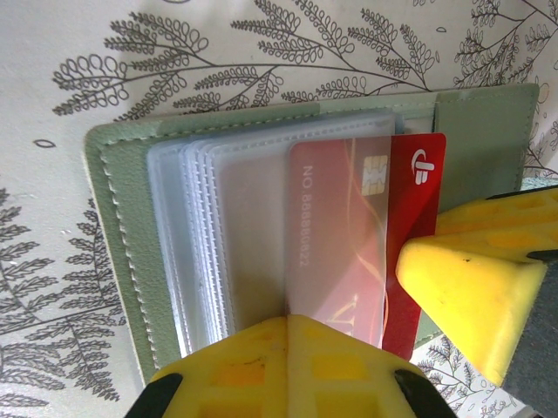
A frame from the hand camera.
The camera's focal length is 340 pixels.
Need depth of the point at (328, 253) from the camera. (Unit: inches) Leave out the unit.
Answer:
3.7
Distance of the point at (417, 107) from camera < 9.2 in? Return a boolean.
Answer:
true
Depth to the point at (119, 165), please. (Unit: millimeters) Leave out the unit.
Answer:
67
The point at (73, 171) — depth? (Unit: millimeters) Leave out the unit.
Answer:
70
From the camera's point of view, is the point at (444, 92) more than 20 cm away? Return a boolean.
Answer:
false
